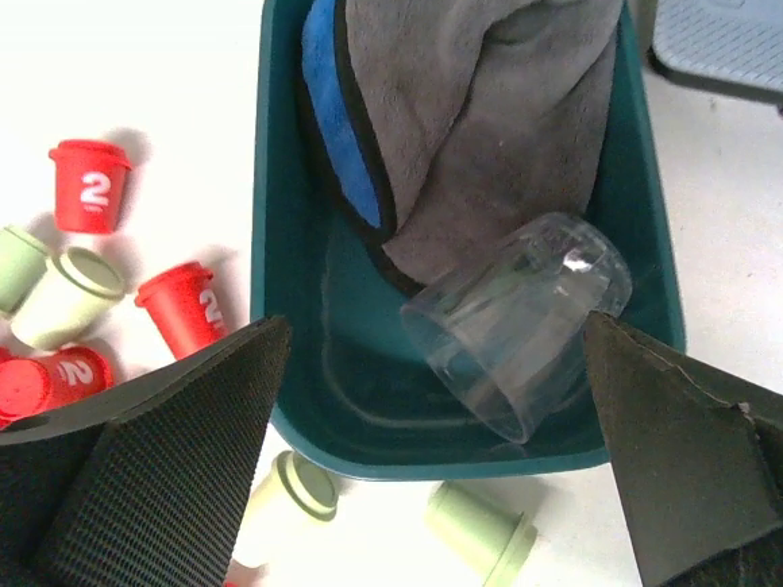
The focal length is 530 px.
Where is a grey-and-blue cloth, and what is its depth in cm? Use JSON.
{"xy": [461, 57], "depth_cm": 23.0}
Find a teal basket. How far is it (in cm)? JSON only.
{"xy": [365, 410], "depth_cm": 25.3}
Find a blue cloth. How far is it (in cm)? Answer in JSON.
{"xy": [319, 41], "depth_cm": 24.2}
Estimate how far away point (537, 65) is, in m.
0.233
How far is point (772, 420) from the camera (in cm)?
7.3
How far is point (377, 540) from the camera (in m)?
0.240
